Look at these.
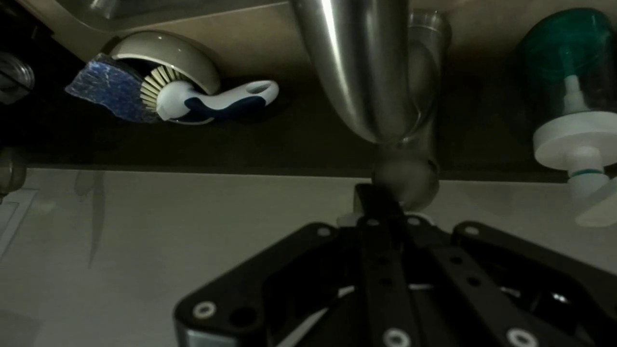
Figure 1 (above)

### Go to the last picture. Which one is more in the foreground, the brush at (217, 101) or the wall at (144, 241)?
the brush

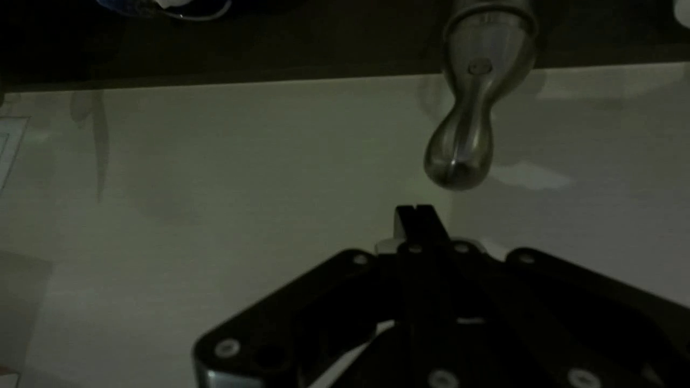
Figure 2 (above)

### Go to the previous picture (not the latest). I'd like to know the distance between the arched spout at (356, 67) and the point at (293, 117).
roughly 32.5 centimeters

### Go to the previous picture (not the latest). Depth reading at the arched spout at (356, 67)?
roughly 11.6 centimeters

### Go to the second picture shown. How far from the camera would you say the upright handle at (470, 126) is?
roughly 18.3 centimeters

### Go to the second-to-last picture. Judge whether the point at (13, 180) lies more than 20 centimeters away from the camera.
yes

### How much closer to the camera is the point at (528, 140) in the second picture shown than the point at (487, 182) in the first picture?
5.1 centimeters

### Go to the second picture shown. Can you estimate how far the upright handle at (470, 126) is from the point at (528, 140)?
roughly 13.8 centimeters

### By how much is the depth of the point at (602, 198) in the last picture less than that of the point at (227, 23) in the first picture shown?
8.9 centimeters

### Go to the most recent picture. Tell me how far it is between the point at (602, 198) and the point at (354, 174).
roughly 18.3 centimeters

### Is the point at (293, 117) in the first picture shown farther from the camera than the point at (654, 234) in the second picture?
yes

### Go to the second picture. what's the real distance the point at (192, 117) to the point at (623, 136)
roughly 39.0 centimeters

